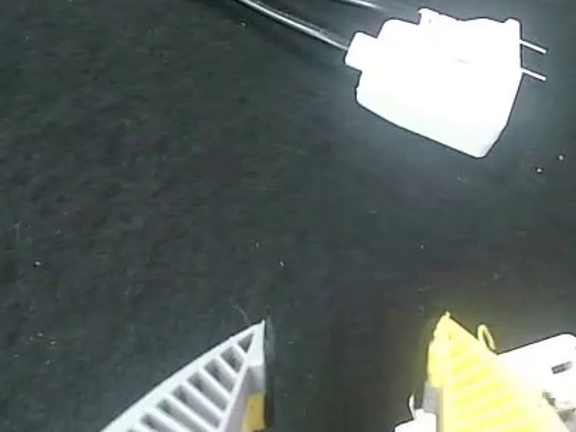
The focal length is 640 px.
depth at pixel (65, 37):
21.8 centimeters.
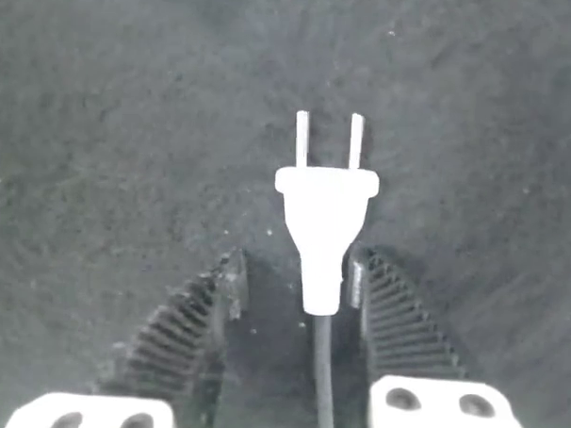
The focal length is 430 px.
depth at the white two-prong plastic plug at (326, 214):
10.5 centimeters.
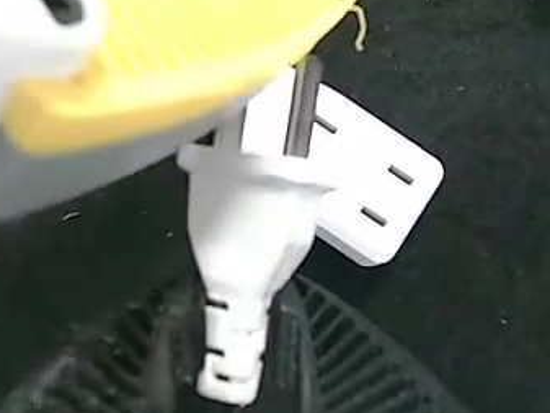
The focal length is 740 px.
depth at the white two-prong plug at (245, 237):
11.3 centimeters.
